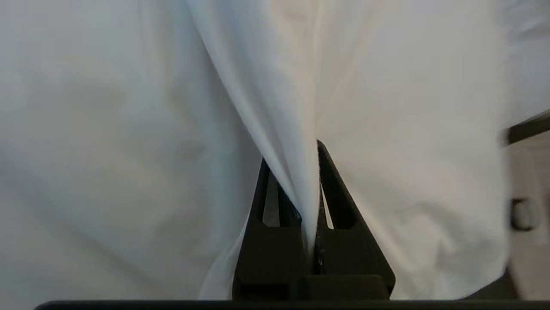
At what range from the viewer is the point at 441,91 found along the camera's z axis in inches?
8.76

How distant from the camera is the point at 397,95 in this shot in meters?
0.208

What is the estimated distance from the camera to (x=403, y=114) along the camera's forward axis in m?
0.210

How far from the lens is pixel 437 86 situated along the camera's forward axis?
0.221 metres
